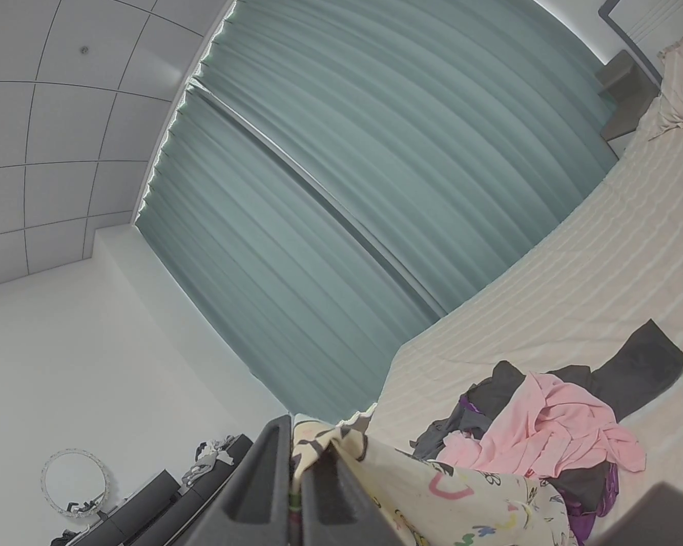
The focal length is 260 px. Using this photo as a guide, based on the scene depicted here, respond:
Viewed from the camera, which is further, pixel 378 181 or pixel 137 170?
pixel 137 170

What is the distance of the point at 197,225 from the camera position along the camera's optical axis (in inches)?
79.19

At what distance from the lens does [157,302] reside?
197.6cm

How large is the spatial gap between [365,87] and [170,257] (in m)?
2.203

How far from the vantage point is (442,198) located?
1415 millimetres

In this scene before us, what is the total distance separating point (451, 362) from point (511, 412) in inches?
20.80

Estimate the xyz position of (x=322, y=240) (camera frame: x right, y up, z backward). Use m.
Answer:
(-0.122, 0.209, -1.703)

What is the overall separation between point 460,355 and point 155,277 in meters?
2.521

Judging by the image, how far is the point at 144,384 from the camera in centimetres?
174.4

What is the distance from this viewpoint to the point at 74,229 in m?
1.656

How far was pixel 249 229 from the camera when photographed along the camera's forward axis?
1.853 meters

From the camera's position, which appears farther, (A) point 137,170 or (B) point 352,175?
(A) point 137,170

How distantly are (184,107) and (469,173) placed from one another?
218.7cm

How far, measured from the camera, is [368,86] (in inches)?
53.59

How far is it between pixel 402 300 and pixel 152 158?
2.471 m

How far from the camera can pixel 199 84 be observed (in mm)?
1651

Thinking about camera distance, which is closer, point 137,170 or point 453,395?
point 453,395

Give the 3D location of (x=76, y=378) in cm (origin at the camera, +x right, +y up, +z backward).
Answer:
(-206.8, -84.5, -134.2)

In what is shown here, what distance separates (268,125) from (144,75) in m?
1.073

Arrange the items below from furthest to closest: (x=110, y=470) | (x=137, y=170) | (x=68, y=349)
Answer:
(x=137, y=170)
(x=68, y=349)
(x=110, y=470)

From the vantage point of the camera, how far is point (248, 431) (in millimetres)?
1829

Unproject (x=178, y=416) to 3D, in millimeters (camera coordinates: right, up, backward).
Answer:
(-1351, -1240, -1786)

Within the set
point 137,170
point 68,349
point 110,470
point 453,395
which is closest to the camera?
point 453,395
